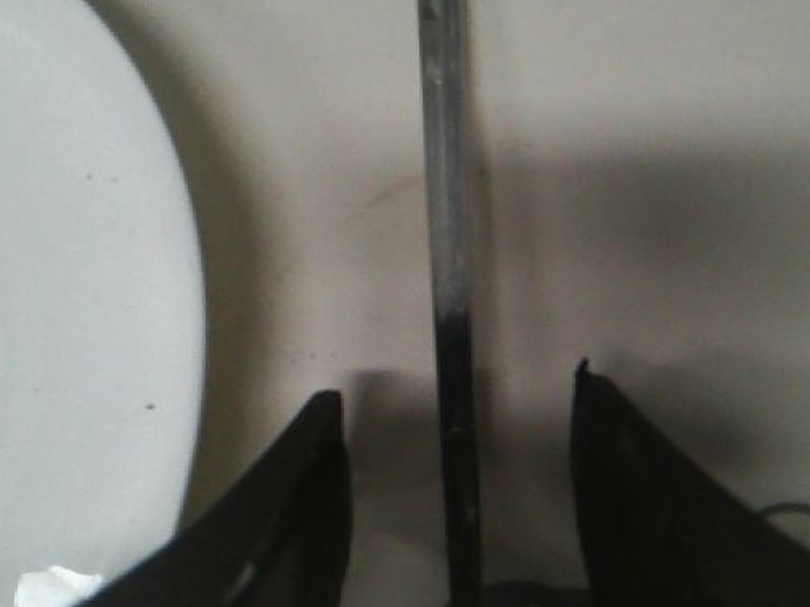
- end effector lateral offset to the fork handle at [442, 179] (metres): left by 0.004
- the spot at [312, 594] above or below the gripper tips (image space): below
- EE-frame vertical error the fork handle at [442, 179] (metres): up by 0.028
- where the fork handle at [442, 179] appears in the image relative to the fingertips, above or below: above
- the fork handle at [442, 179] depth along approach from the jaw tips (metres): 0.040
